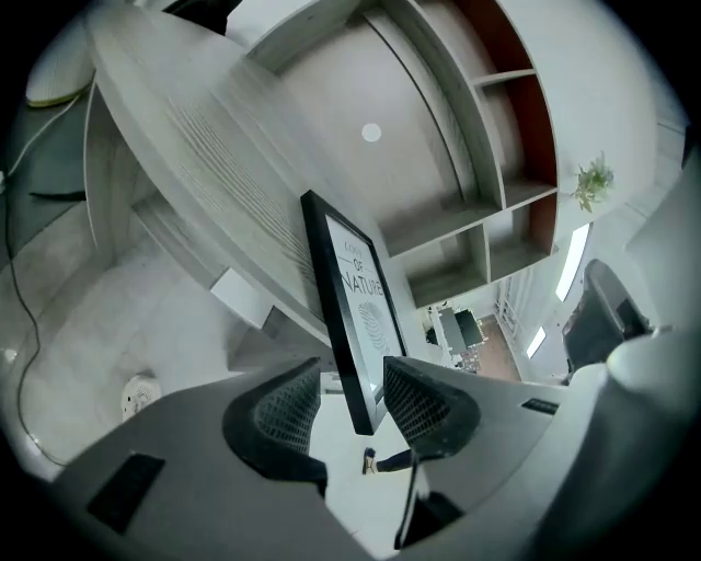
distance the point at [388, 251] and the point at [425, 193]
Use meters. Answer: 0.207m.
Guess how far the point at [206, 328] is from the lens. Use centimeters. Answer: 45.8cm.
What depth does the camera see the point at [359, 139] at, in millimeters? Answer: 356mm.
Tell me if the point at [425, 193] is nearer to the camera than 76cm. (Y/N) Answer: Y.
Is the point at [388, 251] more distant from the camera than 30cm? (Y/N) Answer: Y.
